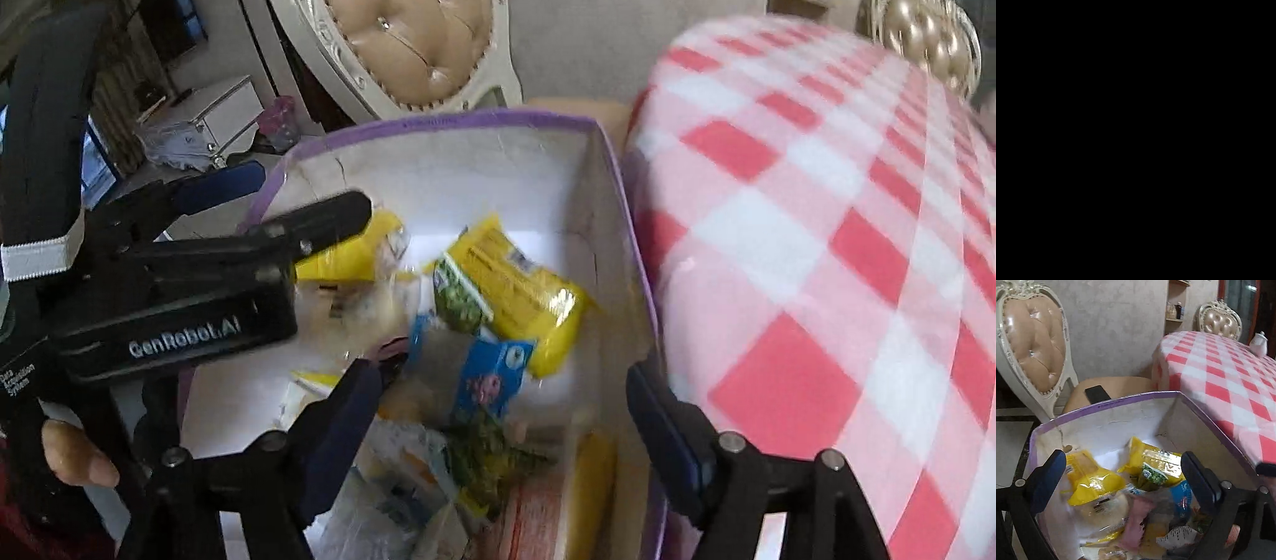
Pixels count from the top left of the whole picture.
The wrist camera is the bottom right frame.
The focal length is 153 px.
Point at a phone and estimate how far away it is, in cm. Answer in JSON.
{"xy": [1098, 393], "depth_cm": 62.1}
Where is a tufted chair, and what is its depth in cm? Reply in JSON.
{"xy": [1031, 342], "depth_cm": 35.6}
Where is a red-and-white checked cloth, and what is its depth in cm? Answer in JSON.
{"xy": [1237, 387], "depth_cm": 27.7}
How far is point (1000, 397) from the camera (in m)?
1.405
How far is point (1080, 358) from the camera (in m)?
1.092
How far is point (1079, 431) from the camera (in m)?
0.225
